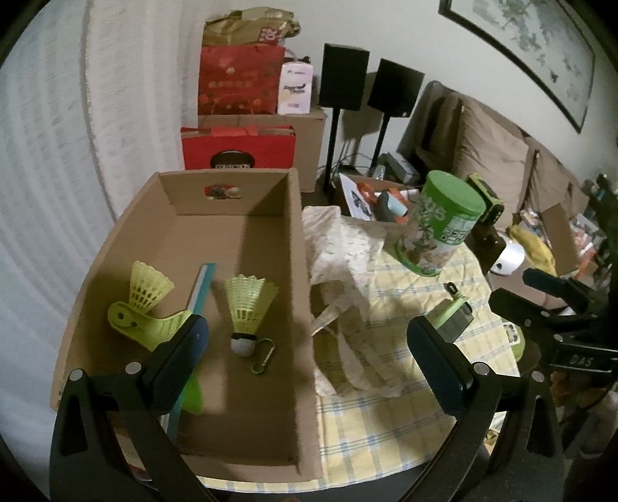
(1) How far is the green squeegee near column 143, row 324 from where the picture was taken, in inches? Leave out the unit.
Solution: 8.6
(2) Compute the norm of the vector from the green squeegee near column 143, row 324 to the open cardboard box near column 299, row 239. (in inches) Leave out the unit.
Solution: 8.2
(3) Estimate the camera's range to the carabiner near column 263, row 357. (in inches) Leave out the unit.
Solution: 9.4
